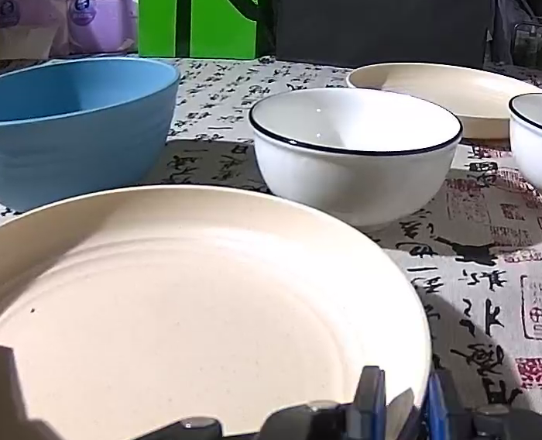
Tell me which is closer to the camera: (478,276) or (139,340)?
(139,340)

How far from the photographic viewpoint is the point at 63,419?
0.604 feet

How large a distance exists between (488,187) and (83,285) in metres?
0.267

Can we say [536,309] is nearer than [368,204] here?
Yes

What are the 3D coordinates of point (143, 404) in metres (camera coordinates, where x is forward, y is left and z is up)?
(0.186, 0.045, -0.061)

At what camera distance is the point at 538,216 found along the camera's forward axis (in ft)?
1.093

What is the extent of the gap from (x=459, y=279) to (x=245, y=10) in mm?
554

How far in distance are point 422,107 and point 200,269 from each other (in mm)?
175

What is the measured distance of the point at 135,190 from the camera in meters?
0.270

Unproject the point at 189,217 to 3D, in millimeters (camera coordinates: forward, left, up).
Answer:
(268, 38, 1)

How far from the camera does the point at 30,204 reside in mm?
303

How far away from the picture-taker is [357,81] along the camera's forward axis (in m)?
0.544

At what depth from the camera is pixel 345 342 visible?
189 millimetres

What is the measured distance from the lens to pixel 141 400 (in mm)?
188

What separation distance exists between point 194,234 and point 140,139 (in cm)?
7.8

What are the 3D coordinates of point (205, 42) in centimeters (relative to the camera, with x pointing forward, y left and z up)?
(74.2, 9.4, 23.4)

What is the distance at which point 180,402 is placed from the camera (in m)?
0.182

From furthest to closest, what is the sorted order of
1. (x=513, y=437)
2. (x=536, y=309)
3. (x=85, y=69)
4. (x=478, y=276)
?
(x=85, y=69) → (x=478, y=276) → (x=536, y=309) → (x=513, y=437)

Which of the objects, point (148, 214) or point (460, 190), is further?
point (460, 190)

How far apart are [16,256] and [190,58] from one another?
56.0 cm

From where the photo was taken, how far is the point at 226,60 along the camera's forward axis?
731 mm

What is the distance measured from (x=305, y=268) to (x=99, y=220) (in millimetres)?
105

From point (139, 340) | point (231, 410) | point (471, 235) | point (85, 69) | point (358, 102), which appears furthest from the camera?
point (85, 69)
